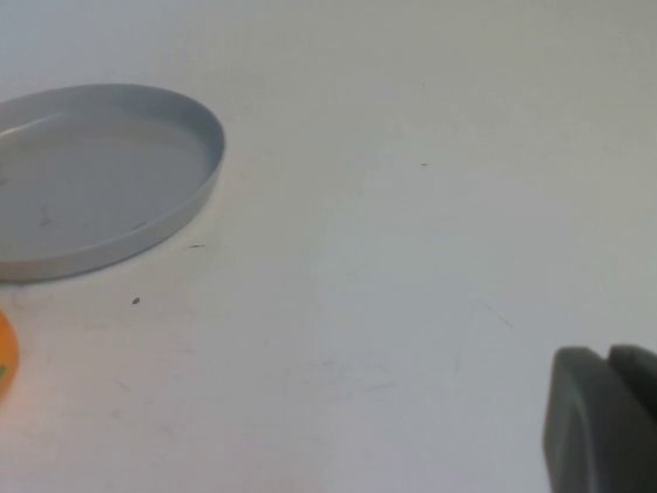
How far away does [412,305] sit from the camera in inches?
13.46

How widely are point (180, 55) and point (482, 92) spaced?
24.6cm

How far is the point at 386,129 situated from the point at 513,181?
99 mm

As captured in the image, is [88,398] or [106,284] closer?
[88,398]

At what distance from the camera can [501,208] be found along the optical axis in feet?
1.329

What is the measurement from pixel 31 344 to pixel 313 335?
0.129 meters

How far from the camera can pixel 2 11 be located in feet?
2.251

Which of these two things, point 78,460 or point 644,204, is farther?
point 644,204

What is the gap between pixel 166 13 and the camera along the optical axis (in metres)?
0.668

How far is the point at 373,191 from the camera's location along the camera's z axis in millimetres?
422

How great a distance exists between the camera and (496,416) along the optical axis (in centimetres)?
28.8

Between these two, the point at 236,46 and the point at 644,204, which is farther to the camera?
the point at 236,46

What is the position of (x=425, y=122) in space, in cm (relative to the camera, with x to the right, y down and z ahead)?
(6.6, -8.4, 48.9)

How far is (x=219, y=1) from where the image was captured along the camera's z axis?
69.0 cm

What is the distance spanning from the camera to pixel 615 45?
58.5 cm

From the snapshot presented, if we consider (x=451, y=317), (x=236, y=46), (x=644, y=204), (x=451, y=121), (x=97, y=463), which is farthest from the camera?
(x=236, y=46)

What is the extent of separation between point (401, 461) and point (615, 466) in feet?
0.661

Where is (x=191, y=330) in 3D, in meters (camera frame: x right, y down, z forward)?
(-0.064, 0.039, 0.332)

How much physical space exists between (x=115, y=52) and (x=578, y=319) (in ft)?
1.450

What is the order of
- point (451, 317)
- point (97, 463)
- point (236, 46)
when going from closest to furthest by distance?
point (97, 463) < point (451, 317) < point (236, 46)

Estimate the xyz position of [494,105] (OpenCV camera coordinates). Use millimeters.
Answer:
(117, -100, 507)

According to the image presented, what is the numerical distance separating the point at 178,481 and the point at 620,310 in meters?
0.213

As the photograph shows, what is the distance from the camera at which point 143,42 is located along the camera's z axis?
2.016 ft
